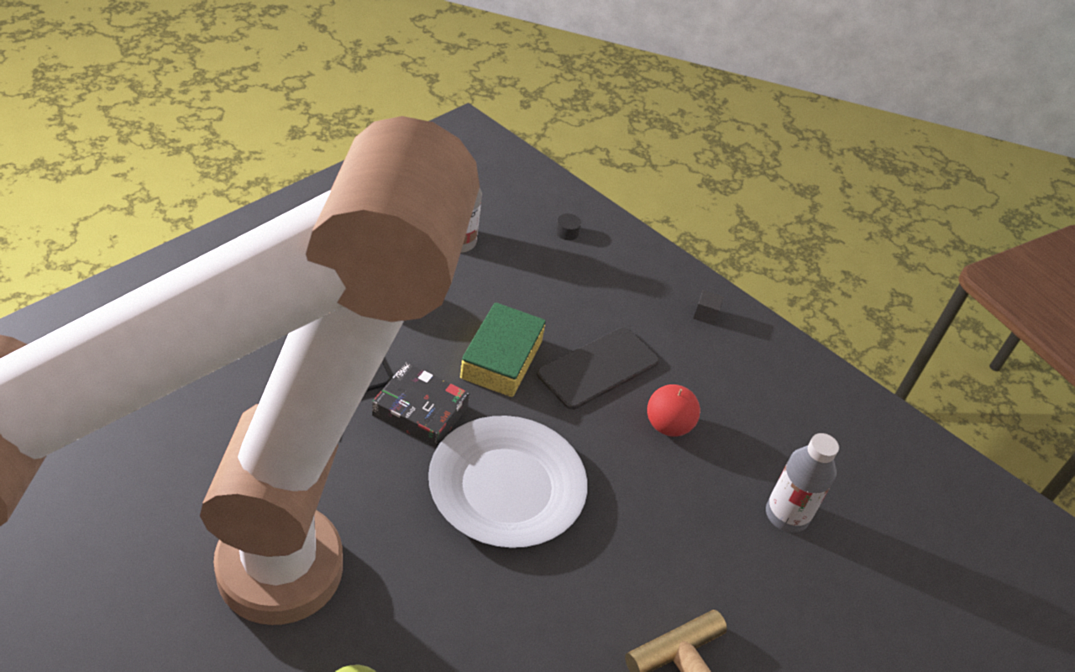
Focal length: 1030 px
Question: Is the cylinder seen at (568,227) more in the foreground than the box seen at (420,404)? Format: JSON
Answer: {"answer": false}

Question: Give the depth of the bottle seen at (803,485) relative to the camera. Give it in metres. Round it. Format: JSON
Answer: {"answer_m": 1.1}

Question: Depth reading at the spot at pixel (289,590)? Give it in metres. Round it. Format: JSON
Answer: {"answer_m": 1.0}

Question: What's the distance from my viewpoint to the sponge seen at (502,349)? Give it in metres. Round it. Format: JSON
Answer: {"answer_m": 1.3}

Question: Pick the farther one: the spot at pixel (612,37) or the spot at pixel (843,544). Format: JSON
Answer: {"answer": "spot at pixel (612,37)"}

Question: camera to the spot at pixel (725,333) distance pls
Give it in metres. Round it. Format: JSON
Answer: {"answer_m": 1.4}

